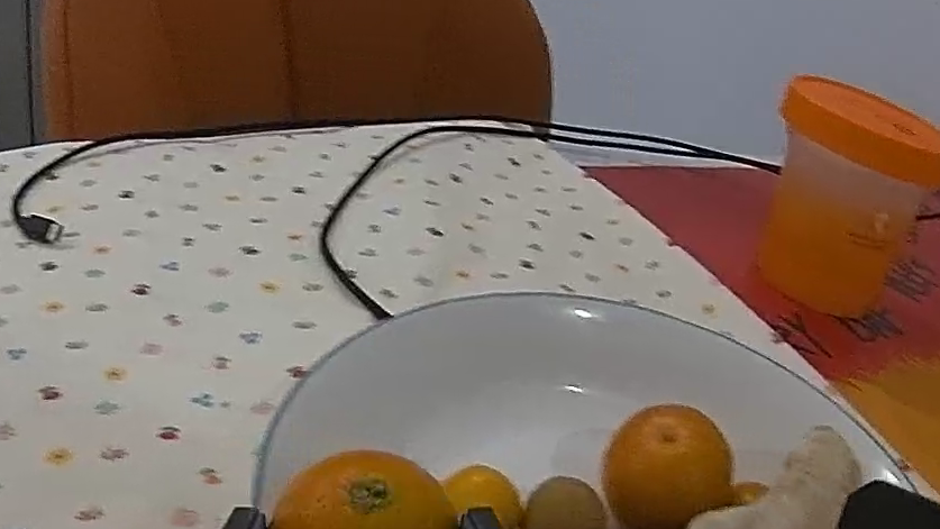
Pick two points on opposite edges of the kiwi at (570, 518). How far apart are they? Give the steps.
True span ≈ 2.5 cm
Edge pixels: (521, 518), (608, 518)
Span in the image = 608 − 521 = 87 px
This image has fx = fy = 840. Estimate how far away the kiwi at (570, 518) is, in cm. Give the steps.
Depth = focal length × true span / span in the image = 840 × 2.5 / 87 = 24.1 cm
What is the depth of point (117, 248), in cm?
36.1
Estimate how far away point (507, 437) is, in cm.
27.3
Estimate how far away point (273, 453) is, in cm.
21.4
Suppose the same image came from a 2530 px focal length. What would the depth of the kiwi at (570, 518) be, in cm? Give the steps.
Depth = focal length × true span / span in the image = 2530 × 2.5 / 87 = 72.7 cm
